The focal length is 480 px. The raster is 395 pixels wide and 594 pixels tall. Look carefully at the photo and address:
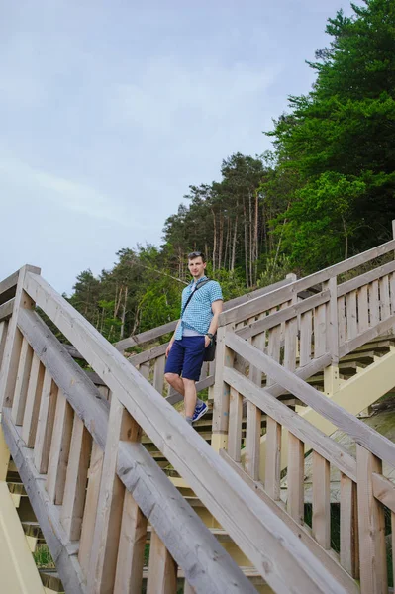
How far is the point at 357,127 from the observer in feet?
41.9

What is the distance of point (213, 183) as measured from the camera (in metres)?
35.8

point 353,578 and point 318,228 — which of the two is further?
point 318,228

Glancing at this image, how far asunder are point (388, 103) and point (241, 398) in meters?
11.0

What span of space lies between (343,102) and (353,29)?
2.09 m

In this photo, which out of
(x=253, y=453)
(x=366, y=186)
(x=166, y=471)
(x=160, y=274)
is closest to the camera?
(x=253, y=453)

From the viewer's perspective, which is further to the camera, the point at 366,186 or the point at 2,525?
the point at 366,186

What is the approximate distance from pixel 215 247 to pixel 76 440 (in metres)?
33.0

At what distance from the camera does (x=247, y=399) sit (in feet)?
11.5

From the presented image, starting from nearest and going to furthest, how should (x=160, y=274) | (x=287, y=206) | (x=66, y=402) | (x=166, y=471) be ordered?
(x=66, y=402) < (x=166, y=471) < (x=160, y=274) < (x=287, y=206)

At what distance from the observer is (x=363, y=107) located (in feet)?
41.0

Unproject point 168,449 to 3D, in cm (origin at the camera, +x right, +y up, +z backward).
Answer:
(-9, -48, -152)

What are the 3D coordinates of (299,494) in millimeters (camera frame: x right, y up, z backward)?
(641, -1241, -3031)

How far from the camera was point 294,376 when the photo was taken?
3105mm

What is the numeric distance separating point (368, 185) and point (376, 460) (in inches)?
453

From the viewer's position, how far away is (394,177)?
1257cm

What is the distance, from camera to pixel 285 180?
24.6 m

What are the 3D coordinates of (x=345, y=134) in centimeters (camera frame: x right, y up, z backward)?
(396, 437, -1295)

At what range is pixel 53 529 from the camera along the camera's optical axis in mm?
2006

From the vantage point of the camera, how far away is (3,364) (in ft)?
9.39

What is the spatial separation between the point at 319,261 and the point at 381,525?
13.4 meters

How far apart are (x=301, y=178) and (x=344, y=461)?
1476cm

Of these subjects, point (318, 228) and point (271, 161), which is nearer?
point (318, 228)
